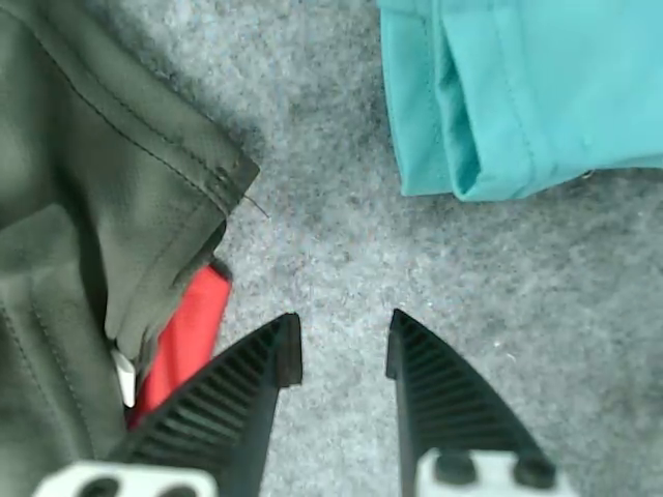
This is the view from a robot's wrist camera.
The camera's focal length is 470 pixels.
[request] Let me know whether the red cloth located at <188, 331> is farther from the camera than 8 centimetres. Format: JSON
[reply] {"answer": true}
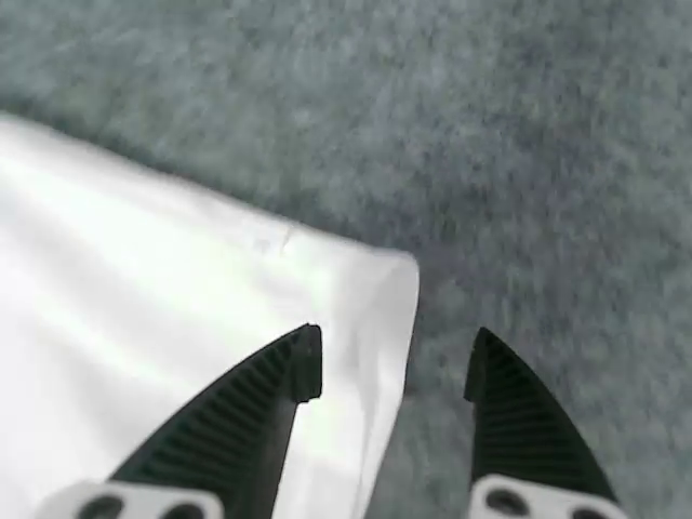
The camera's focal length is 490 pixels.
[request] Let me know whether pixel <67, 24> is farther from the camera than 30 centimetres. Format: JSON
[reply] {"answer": false}
